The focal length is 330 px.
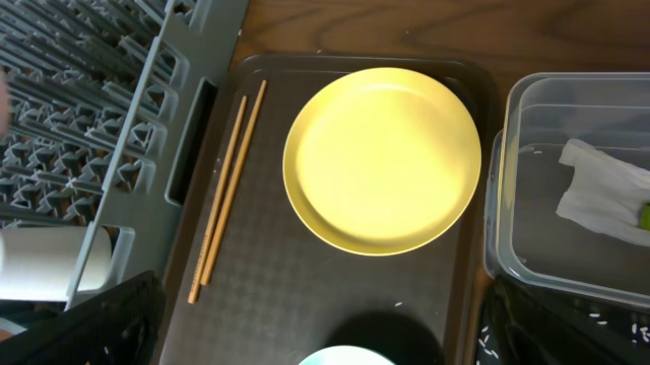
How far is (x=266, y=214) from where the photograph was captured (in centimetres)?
35.0

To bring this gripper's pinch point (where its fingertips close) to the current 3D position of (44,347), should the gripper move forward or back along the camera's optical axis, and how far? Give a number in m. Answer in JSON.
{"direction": "back", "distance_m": 0.037}

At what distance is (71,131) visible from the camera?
428mm

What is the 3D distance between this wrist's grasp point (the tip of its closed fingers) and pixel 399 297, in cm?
22.1

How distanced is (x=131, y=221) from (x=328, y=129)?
0.218 meters

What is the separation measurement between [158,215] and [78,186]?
14.3 centimetres

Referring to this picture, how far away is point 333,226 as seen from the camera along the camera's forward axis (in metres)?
0.323

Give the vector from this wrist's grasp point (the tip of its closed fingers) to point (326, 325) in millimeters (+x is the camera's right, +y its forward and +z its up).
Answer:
(4, 211, -100)

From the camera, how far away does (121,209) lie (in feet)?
1.015

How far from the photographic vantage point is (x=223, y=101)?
397 millimetres

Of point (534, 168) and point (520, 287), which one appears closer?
point (520, 287)

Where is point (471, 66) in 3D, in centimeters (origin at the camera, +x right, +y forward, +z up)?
(14.9, 32.6, 11.4)

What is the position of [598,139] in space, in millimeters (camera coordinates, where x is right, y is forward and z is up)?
(225, 265, 34)

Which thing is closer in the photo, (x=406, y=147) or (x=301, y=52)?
(x=406, y=147)

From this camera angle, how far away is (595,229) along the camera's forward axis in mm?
255

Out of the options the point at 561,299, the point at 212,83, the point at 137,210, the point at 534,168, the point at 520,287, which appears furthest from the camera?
the point at 212,83

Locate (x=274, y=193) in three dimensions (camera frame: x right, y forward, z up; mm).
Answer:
(-51, 353, -13)

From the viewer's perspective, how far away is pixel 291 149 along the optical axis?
343 millimetres

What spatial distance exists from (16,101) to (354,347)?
1.961 feet

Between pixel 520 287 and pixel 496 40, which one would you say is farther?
pixel 496 40

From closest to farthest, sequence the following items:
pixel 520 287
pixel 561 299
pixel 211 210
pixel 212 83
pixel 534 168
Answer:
1. pixel 520 287
2. pixel 561 299
3. pixel 534 168
4. pixel 211 210
5. pixel 212 83

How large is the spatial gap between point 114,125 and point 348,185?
0.321 metres

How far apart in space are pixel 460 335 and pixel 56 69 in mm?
603

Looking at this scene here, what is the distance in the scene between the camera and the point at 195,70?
370 mm

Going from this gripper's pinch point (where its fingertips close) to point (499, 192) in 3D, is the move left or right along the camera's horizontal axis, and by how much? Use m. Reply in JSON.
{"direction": "right", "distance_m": 0.110}

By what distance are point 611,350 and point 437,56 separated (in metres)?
0.334

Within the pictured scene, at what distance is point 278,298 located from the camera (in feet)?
1.066
